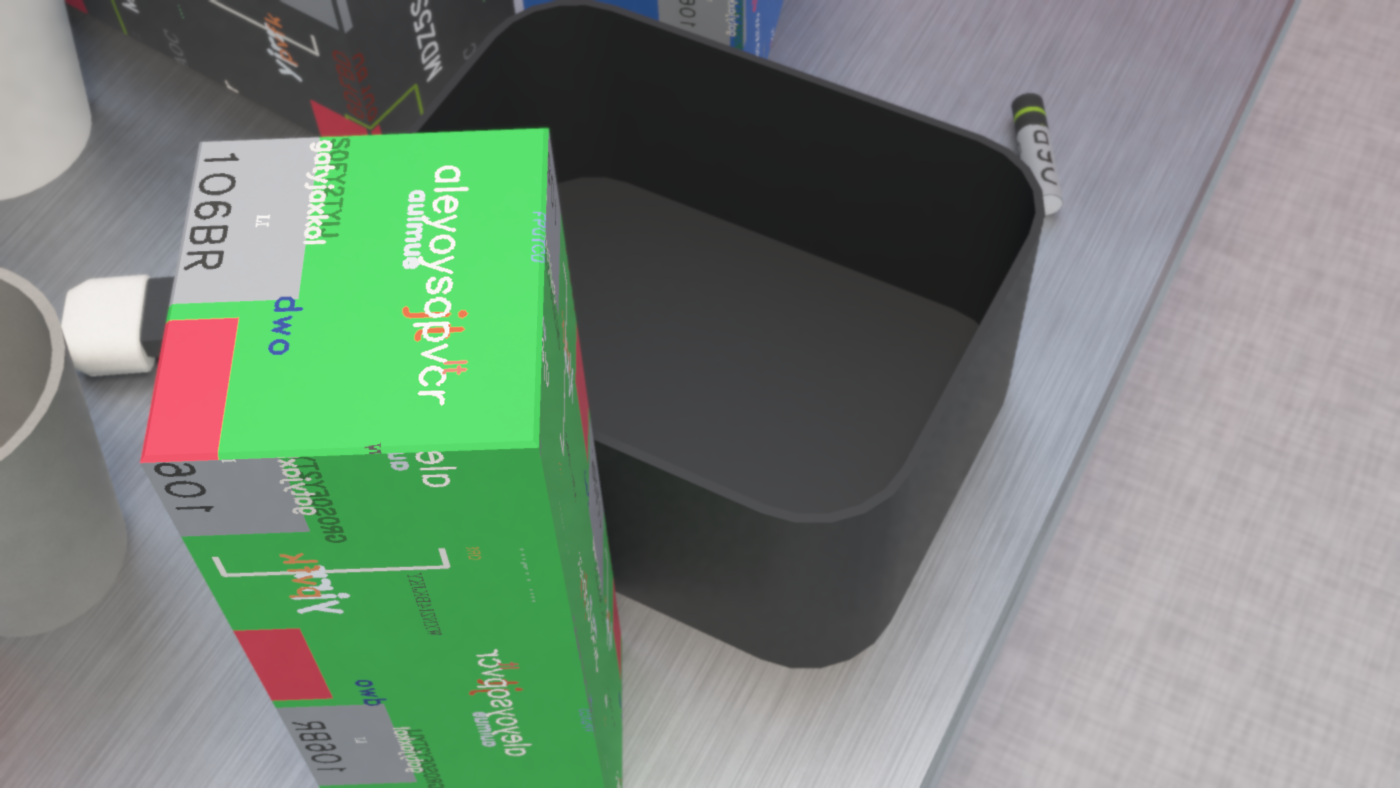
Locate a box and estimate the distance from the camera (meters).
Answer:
(395, 456), 0.262 meters

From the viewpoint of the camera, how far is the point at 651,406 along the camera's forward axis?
0.503 m

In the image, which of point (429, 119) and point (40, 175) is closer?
point (429, 119)

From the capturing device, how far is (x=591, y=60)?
51.2 cm

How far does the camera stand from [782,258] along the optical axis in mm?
533

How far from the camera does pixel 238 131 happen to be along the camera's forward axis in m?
0.574

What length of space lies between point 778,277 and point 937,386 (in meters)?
0.062

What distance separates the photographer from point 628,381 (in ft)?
1.668

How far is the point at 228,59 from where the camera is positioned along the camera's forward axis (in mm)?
569

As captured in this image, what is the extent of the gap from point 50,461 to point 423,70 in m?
0.197

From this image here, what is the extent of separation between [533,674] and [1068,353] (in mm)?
244

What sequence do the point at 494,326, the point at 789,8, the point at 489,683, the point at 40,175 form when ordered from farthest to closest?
the point at 789,8 > the point at 40,175 > the point at 489,683 > the point at 494,326

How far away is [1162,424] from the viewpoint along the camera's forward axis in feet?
5.037

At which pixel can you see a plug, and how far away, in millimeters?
[117, 323], 508 millimeters

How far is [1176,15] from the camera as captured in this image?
593 mm

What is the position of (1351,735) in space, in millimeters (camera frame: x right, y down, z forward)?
(517, 271, 1364)

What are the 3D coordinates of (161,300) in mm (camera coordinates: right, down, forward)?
(-161, -28, 515)

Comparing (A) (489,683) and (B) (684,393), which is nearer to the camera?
(A) (489,683)

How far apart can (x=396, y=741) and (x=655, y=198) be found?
24.4cm
